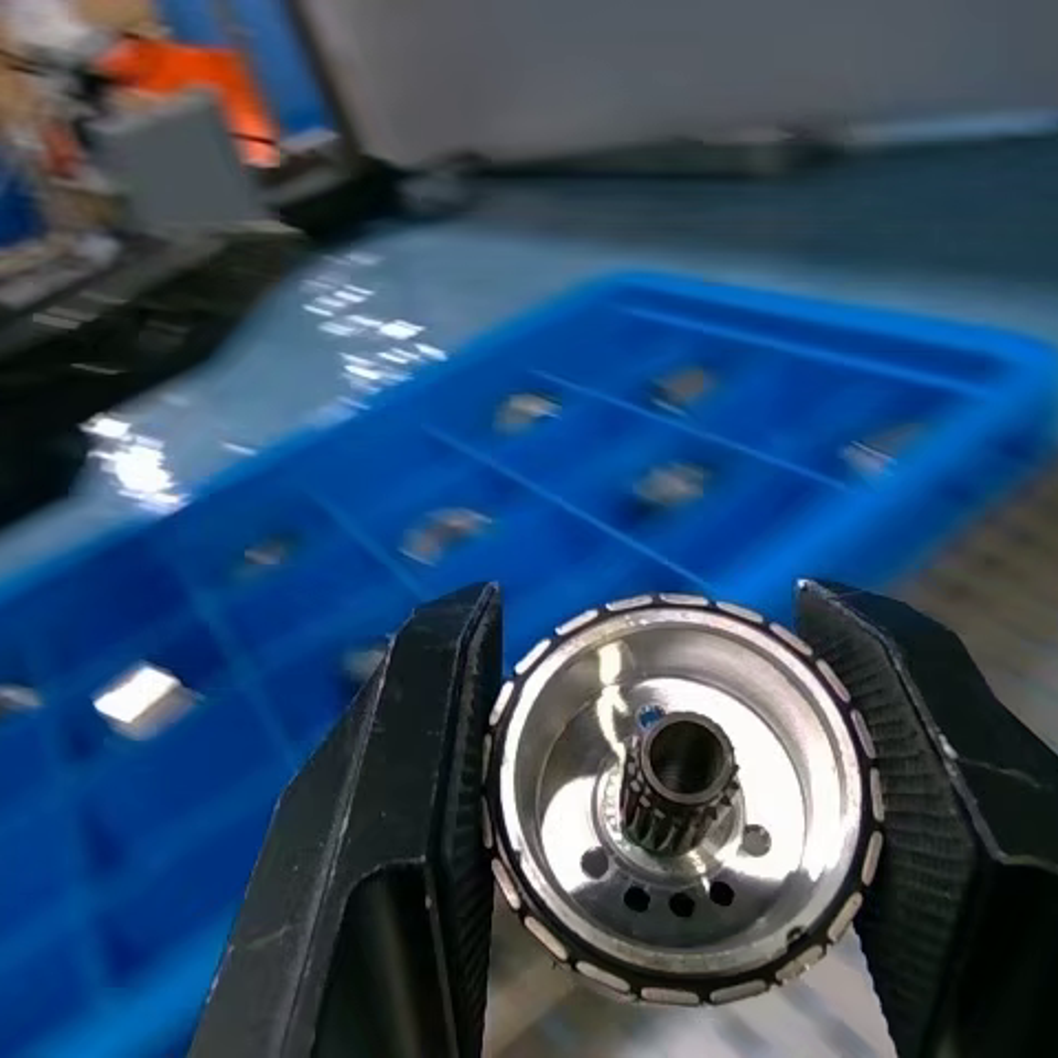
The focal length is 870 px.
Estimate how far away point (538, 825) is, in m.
0.078
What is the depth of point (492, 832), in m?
0.076
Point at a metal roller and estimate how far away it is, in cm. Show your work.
Location: (679, 801)
Opposite edges: (685, 596), (685, 1003)
Size in the image = 1003 - 596 = 407 px
Real size ≈ 3.5 cm
Distance = focal length × real size / size in the image = 870 × 3.5 / 407 = 7.5 cm
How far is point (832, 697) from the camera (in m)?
0.078
